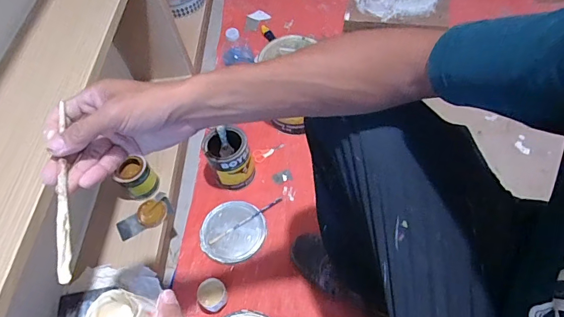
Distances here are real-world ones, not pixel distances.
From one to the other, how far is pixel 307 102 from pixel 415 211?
0.160 meters

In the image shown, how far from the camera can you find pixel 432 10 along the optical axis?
946 mm

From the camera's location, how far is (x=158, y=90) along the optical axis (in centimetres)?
35.4

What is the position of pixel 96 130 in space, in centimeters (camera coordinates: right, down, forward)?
(-16.4, -2.4, 34.2)

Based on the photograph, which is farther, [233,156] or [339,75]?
[233,156]

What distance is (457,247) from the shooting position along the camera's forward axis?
410 mm

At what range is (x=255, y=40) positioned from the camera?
1293 millimetres

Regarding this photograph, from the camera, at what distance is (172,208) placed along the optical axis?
32.40 inches

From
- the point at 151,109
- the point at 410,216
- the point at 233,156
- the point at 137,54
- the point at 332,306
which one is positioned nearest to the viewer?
the point at 151,109

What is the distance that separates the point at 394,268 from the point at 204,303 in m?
0.514

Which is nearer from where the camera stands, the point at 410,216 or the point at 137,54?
the point at 410,216

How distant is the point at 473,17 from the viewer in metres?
1.449

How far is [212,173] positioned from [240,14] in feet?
2.206

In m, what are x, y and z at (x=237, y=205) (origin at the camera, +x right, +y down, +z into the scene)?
(-0.107, 0.112, 0.924)

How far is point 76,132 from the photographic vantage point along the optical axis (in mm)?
338

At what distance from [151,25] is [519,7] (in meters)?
1.350

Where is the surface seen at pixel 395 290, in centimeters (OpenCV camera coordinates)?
(11.5, 13.4, 39.2)

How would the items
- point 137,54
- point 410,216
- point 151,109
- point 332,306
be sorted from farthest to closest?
point 137,54 → point 332,306 → point 410,216 → point 151,109

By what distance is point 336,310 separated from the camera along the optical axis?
764 mm

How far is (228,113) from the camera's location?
38.3cm

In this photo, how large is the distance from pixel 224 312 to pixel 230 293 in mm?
38

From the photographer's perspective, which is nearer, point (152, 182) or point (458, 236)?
point (458, 236)

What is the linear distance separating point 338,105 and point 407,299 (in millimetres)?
208
